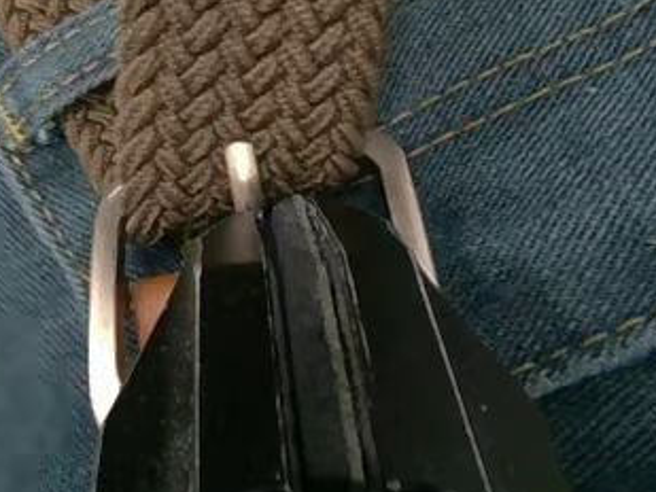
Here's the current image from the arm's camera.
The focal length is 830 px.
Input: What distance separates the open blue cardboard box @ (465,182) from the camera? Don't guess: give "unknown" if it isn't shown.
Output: unknown
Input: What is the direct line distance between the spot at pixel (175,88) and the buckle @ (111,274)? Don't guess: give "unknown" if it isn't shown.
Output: 22 mm
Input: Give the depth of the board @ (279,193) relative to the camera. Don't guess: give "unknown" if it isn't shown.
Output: unknown
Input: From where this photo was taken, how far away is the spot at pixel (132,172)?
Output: Close to 91 mm.
